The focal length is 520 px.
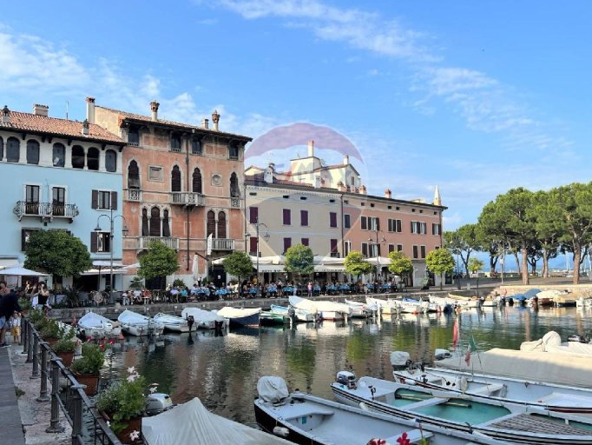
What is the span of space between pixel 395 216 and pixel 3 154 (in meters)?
40.7

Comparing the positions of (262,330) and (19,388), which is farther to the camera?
(262,330)

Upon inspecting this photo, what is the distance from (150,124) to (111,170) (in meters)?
5.15

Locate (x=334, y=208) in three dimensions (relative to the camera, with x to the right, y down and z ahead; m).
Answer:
(4.09, -1.51, 54.92)

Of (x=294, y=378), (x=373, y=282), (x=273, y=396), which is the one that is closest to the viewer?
(x=273, y=396)

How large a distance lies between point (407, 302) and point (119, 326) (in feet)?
82.5

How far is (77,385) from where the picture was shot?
5.64 m

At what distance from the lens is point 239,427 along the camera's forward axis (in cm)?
898

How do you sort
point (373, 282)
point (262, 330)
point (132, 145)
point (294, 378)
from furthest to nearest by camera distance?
point (373, 282) → point (132, 145) → point (262, 330) → point (294, 378)

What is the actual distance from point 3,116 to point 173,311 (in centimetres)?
1839

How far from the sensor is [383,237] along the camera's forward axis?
194 ft

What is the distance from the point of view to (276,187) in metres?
49.8

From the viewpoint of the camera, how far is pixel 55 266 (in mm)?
30432

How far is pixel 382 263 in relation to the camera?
51.4 meters

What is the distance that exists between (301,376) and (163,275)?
1934 centimetres

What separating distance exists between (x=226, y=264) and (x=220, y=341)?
11.9 metres

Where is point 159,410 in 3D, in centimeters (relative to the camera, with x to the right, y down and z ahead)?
(-325, 446, 1221)

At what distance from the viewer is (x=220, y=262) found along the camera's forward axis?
137 feet

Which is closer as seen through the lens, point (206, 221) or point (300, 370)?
point (300, 370)

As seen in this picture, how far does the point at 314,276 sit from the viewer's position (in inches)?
2064

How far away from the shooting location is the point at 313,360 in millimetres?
22009

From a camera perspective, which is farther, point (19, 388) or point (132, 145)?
point (132, 145)

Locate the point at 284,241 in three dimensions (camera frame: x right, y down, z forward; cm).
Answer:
(-114, 182, 5038)
